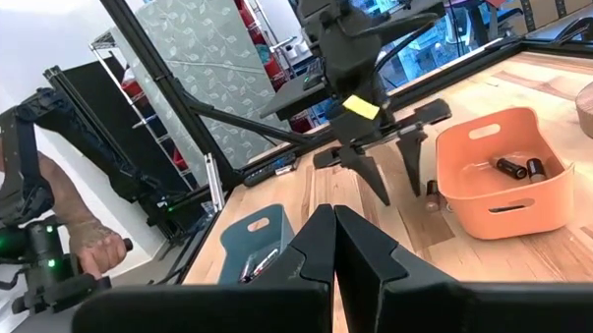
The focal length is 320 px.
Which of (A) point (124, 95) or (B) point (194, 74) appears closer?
(B) point (194, 74)

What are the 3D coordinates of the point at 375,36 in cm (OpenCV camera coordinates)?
(8.2, -13.6, 33.1)

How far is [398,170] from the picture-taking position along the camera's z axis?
488 millimetres

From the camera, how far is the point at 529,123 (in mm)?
332

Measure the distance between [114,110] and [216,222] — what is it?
2.18 metres

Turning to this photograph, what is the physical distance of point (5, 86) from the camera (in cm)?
223.0

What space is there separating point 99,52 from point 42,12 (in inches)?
16.30

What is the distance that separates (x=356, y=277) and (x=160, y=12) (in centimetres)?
239.4

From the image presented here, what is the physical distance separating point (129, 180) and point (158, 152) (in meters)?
1.93

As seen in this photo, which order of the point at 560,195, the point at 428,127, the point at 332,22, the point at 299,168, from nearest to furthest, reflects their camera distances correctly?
the point at 560,195
the point at 332,22
the point at 428,127
the point at 299,168

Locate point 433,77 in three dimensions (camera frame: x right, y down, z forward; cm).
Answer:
(32.1, -21.0, 74.0)

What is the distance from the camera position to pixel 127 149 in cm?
241.6

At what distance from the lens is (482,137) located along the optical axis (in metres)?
0.36

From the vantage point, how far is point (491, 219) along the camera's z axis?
260 millimetres

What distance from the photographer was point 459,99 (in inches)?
23.83

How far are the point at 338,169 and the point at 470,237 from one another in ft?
1.03

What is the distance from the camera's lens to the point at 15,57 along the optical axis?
2.24 m

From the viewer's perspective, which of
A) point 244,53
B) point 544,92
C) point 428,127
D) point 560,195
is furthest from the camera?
point 244,53

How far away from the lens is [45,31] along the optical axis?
230.1 cm

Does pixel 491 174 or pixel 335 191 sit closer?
pixel 491 174

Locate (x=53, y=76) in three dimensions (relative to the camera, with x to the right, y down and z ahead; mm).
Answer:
(-1657, -617, 2193)

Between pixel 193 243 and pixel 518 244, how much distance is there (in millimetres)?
552

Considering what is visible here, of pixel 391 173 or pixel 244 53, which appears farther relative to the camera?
pixel 244 53
